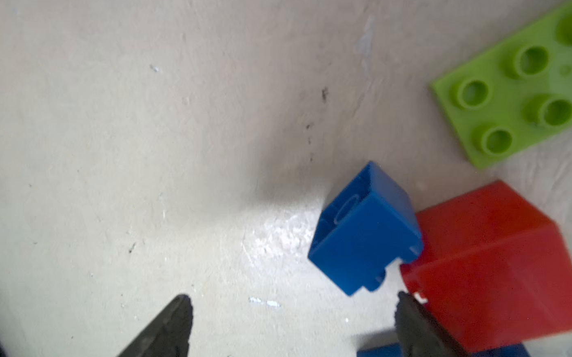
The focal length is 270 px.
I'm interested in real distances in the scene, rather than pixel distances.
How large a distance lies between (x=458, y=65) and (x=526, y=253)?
0.192 ft

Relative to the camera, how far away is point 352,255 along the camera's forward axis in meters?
0.089

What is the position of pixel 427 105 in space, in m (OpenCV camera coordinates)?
(0.052, -0.025, 0.098)

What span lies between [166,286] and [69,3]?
0.141 metres

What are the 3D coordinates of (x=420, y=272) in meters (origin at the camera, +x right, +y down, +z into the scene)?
(0.042, 0.027, 0.086)

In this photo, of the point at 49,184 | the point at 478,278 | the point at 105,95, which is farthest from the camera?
the point at 49,184

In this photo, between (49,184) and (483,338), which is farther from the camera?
(49,184)

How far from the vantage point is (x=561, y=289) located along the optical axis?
0.075 meters

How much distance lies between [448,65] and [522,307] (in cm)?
7.4

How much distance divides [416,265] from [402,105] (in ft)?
0.173

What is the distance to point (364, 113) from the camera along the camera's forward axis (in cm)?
10.5

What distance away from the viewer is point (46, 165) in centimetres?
15.9

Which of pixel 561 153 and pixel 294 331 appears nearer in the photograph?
pixel 561 153

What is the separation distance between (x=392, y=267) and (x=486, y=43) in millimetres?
87

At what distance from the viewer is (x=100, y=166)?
14.9 cm

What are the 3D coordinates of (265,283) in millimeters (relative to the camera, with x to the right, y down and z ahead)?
(-10, 49, 143)

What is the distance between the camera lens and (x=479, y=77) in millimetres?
79

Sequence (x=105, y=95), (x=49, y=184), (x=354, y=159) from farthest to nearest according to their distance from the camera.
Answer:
(x=49, y=184), (x=105, y=95), (x=354, y=159)

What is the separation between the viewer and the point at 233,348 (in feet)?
0.538

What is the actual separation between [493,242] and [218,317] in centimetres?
13.8

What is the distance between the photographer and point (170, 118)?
12.9 cm

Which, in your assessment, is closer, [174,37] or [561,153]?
[561,153]

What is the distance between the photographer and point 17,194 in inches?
6.82
